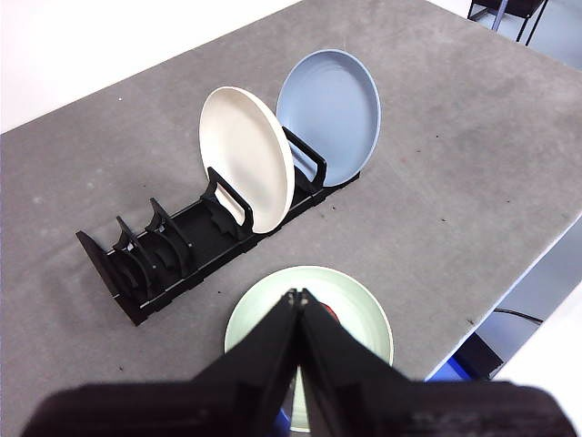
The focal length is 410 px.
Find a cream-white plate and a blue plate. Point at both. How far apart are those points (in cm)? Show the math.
Cream-white plate: at (243, 141), depth: about 57.6 cm
Blue plate: at (328, 104), depth: about 63.1 cm
Difference across the image: about 14.0 cm
Depth difference = 63.1 - 57.6 = 5.5 cm
Distance = sqrt(difference across the image^2 + depth difference^2) = sqrt(14.0^2 + 5.5^2) = 15.0 cm
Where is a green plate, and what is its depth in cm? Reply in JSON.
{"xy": [358, 309], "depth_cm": 53.4}
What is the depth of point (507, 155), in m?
0.706
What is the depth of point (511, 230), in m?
0.614
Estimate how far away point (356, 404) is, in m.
0.058
